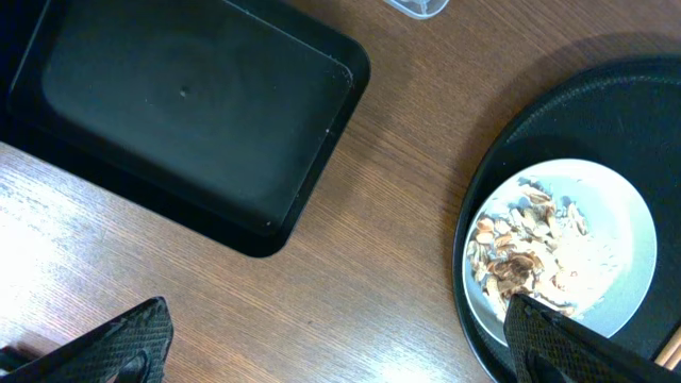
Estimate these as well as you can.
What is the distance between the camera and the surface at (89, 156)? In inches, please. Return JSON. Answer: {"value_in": 11.4}
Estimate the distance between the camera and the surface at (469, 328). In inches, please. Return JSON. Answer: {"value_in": 12.7}
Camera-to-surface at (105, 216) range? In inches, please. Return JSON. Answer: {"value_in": 11.9}
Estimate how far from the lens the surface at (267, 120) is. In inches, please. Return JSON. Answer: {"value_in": 11.8}
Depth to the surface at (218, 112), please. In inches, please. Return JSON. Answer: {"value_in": 11.6}
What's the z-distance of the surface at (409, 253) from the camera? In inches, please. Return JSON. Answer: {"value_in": 12.8}
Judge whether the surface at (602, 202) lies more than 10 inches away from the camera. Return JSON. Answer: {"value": true}
